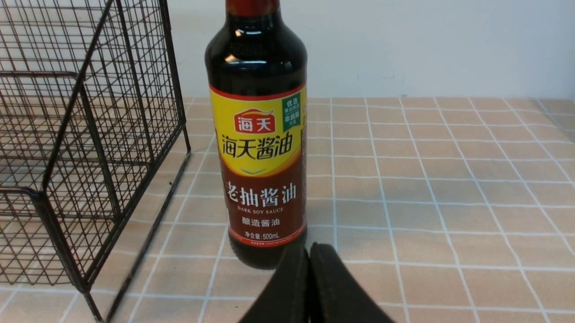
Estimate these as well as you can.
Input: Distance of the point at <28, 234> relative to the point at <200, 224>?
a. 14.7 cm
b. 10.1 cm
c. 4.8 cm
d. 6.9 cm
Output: a
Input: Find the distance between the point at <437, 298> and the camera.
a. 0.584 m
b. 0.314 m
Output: b
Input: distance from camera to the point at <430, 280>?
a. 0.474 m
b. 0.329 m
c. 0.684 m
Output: b
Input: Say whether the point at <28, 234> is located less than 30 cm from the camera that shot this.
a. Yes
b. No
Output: b
